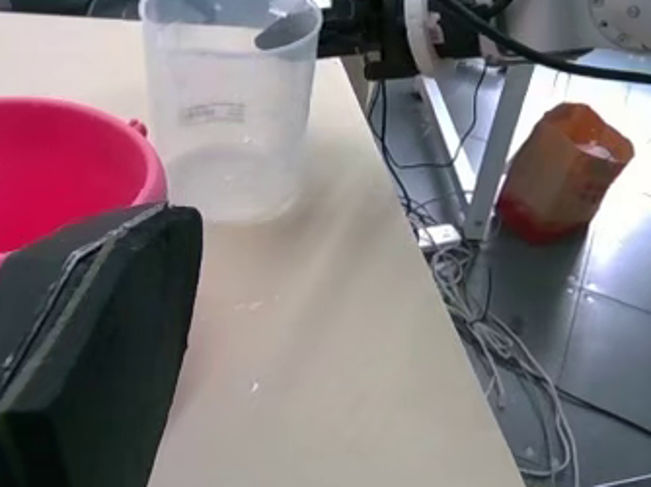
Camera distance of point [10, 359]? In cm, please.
6.5 cm

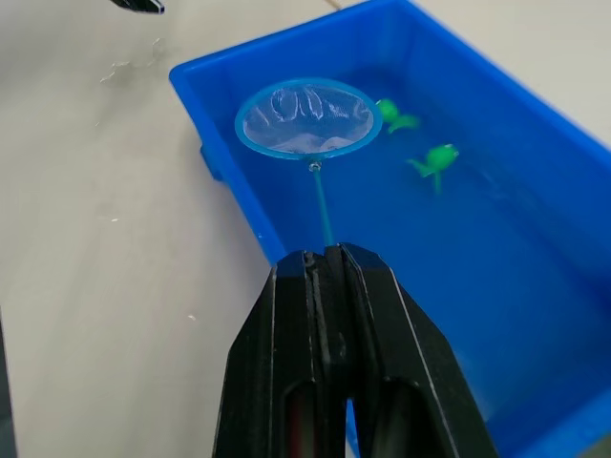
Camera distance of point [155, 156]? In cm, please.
33.4 cm

